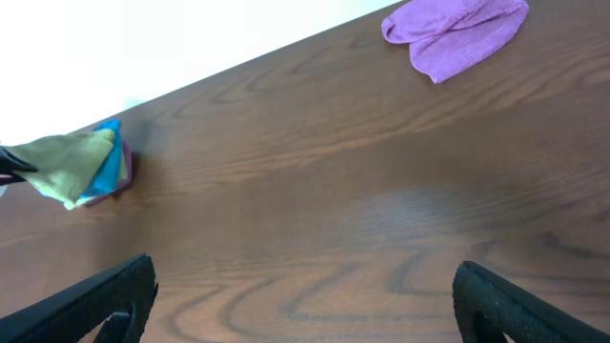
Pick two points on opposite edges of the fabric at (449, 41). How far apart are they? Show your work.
Real size ≈ 19.1 cm
Opposite edges: (388, 41), (508, 41)
Apparent size = 508 - 388 = 120 px
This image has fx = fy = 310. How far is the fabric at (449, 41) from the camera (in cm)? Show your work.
Depth = focal length · real size / apparent size = 310 · 19.1 / 120 = 49.3 cm
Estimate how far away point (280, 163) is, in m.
0.534
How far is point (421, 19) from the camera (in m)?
0.549
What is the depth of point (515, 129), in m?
0.407
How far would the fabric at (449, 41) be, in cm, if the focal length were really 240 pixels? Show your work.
Depth = focal length · real size / apparent size = 240 · 19.1 / 120 = 38.2 cm
